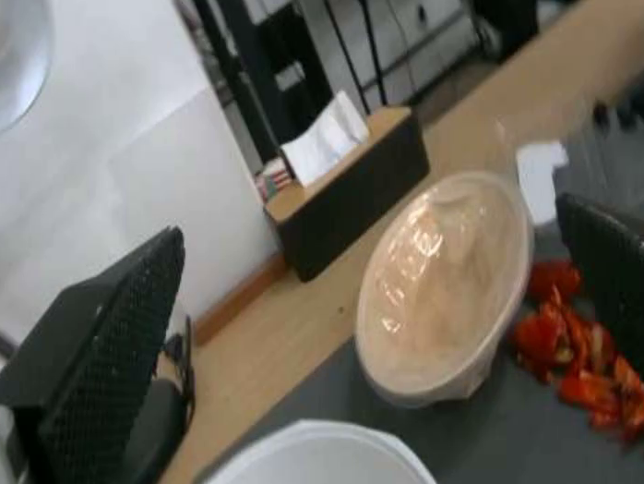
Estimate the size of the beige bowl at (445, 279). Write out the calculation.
True size ~ 20.9 cm
Opposite edges: (392, 401), (493, 173)
Size in the image = sqrt((493 - 392)**2 + (401 - 173)**2) = 249 px
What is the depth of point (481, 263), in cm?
42.5
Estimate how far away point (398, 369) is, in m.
0.359
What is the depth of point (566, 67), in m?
0.678
